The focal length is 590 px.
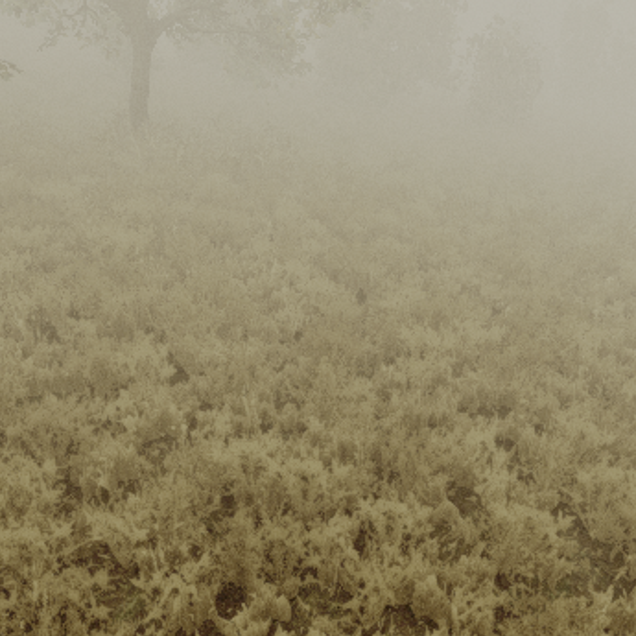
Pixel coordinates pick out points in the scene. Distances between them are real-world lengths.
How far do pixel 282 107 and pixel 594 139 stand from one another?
524 inches

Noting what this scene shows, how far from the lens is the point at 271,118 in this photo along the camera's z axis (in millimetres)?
18824

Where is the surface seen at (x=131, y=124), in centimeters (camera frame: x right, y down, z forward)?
(-419, -447, 1505)

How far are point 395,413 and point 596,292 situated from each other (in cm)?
524

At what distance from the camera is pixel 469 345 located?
6.83 m

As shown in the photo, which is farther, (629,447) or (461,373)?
(461,373)

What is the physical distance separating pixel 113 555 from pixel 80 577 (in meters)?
0.86

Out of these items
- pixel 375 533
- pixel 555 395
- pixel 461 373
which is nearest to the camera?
pixel 375 533

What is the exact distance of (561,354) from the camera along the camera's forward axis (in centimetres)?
679

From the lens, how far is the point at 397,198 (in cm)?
1177

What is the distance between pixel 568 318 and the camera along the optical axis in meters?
6.84

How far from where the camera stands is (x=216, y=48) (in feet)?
87.0

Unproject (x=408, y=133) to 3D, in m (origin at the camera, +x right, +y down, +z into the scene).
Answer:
(3.14, -6.15, 19.98)

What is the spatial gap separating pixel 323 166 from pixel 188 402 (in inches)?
373

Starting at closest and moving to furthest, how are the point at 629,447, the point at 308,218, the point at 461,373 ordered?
the point at 629,447, the point at 461,373, the point at 308,218

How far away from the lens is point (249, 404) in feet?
18.3

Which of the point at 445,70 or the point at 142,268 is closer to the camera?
the point at 142,268

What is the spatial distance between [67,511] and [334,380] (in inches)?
92.9

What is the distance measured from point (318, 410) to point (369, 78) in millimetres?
20268

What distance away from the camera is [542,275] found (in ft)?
29.4

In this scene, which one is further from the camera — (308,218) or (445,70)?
(445,70)

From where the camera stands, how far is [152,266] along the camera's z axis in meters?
8.55
